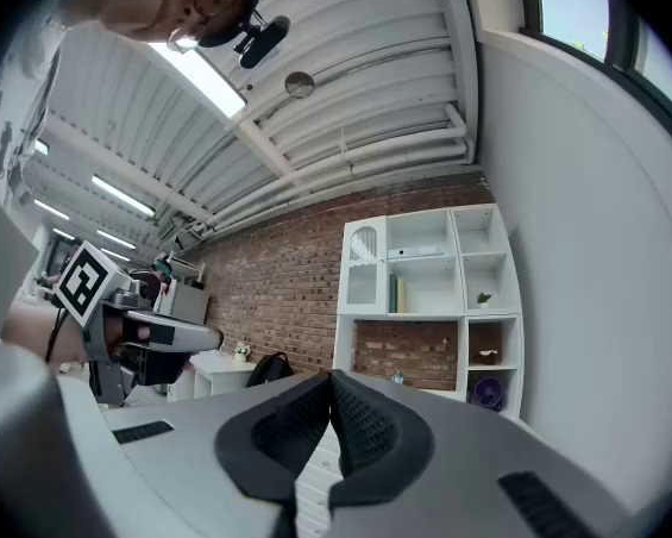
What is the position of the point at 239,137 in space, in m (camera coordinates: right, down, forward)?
(-1.011, -1.430, 1.558)

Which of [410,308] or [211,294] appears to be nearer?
[410,308]

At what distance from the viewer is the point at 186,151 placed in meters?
1.798

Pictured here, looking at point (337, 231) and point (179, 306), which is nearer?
point (337, 231)

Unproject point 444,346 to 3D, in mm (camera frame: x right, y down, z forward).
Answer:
(733, 512, 1043)

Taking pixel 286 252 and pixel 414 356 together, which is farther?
pixel 286 252

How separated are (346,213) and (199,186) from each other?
2.527 m

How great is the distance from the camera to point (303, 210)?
219.4cm

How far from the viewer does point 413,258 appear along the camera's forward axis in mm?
1032

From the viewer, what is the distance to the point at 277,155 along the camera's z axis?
186.1 centimetres

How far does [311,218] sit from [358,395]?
212.2 centimetres

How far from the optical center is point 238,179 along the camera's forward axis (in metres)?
2.279

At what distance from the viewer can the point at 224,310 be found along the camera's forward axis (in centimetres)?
226.0

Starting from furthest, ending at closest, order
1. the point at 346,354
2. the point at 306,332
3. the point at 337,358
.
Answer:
the point at 306,332, the point at 346,354, the point at 337,358

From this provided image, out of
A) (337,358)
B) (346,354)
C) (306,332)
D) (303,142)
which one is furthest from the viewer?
(303,142)

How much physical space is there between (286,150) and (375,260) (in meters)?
1.710

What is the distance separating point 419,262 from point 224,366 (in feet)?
5.859

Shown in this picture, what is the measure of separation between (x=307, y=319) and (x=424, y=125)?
2.164 metres

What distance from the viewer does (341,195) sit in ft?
6.509

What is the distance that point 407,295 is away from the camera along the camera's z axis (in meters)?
1.203

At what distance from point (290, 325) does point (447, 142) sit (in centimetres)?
217.0

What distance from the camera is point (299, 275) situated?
6.016ft

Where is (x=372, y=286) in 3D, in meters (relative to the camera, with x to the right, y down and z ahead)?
(0.226, 0.104, 1.081)
